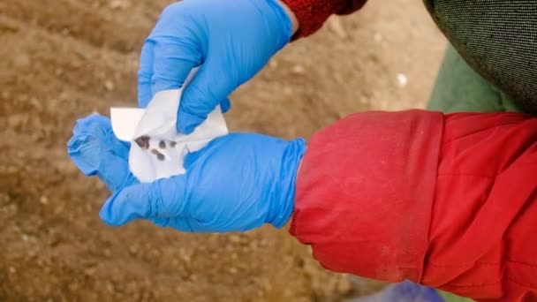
[request] Need to know how long the glove cuff at <286, 184> is before moving on.
[reply] 3.0 inches
[request] Measure the width of the white paper from the image.
[reply] 3.6 inches
[request] Work out how far the white paper is from the camera's viewpoint.
[reply] 33.0 inches
[request] Measure how far the white paper at <162, 135> and the glove cuff at <286, 184> are from each other.
[reply] 4.5 inches
